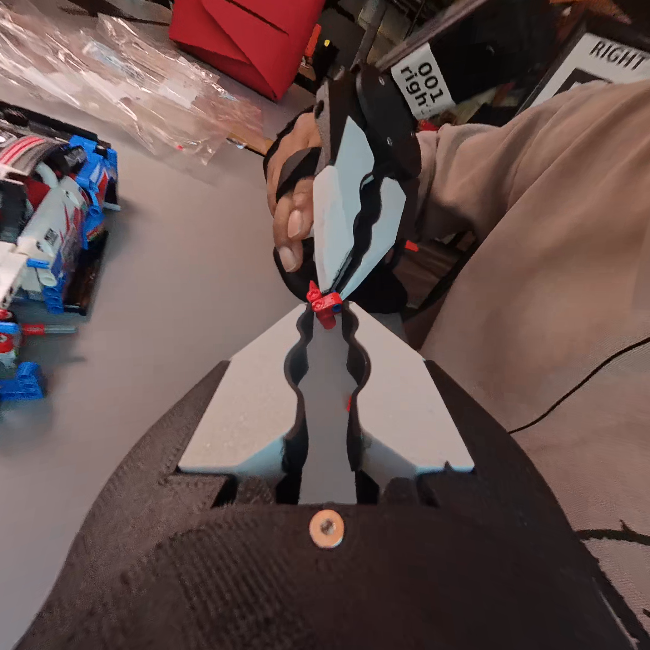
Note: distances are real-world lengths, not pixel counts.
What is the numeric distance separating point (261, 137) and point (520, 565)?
54.4 centimetres

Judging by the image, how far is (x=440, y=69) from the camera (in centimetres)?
17.6

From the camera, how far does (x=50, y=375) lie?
0.554 ft

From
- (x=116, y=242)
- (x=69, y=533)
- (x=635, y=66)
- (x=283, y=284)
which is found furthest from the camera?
(x=635, y=66)

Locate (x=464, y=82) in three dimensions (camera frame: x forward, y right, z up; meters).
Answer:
(0.176, 0.084, 0.145)

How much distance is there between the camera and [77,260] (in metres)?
0.22

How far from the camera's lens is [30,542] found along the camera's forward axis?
4.82 inches

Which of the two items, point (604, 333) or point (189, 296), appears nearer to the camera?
point (604, 333)

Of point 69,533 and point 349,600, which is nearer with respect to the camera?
point 349,600

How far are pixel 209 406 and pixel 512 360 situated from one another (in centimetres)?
22.7

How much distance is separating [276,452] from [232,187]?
457mm

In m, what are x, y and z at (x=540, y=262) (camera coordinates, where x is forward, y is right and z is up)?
(0.234, 0.176, 0.050)

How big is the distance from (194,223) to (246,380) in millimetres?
306

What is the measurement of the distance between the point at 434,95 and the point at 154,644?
0.26m

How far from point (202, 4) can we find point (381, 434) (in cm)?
102.3

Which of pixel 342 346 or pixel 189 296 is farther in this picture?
pixel 342 346

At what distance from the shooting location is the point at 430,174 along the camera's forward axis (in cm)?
36.3

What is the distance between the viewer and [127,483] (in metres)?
0.06

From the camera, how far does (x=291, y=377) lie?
96mm

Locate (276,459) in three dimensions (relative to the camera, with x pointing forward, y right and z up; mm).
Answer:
(67, -11, -32)

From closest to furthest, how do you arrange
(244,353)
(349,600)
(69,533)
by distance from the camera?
(349,600) < (244,353) < (69,533)

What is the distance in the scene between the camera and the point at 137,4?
0.96 meters

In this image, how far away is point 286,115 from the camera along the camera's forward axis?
80.5 cm
